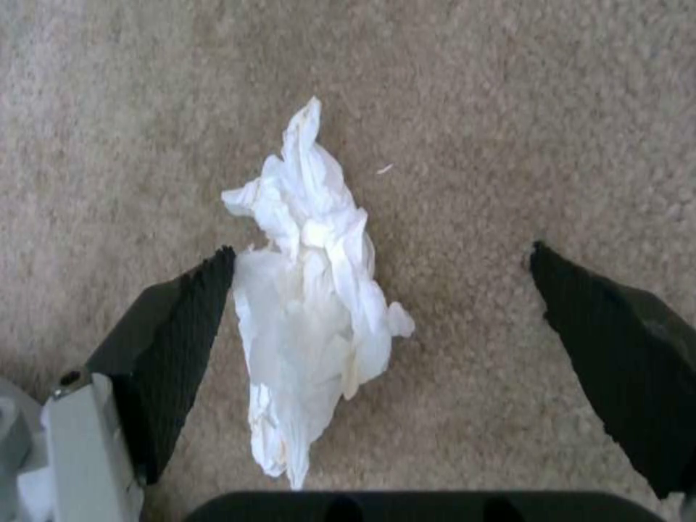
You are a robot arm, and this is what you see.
[request] what is distance of the crumpled white tissue at (312, 291) to the camera
[reply] 132 millimeters
[request] depth of pixel (532, 302)
[reply] 120 millimeters
[request] Depth estimate for pixel (496, 162), please.
[reply] 125 millimeters
